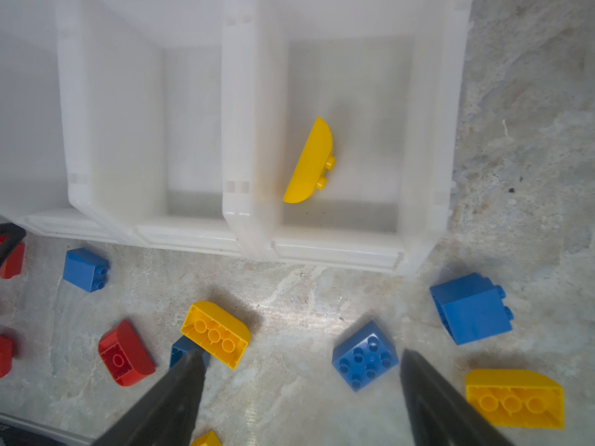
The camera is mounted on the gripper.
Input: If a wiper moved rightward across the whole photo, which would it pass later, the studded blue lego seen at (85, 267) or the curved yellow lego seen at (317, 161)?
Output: The curved yellow lego.
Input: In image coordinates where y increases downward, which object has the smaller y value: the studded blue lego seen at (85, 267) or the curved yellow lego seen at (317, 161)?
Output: The curved yellow lego.
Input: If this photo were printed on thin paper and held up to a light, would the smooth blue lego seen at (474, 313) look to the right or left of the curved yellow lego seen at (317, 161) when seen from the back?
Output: Left.
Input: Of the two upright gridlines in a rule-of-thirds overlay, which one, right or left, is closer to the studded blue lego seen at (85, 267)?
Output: Left.
